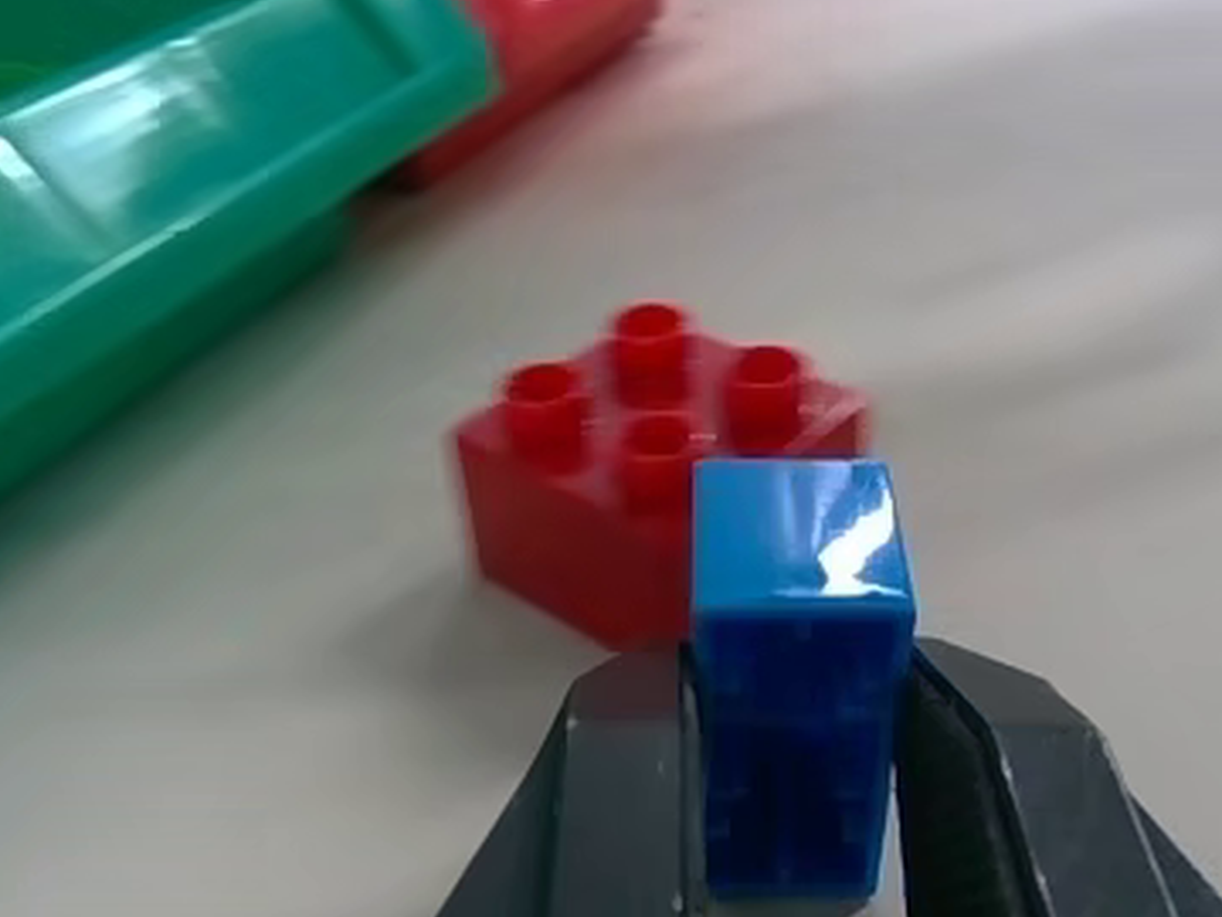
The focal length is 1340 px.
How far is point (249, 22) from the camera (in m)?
0.192
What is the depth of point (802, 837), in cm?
10.8
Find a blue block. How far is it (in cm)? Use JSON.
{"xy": [795, 674], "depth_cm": 9.5}
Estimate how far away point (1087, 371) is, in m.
0.189
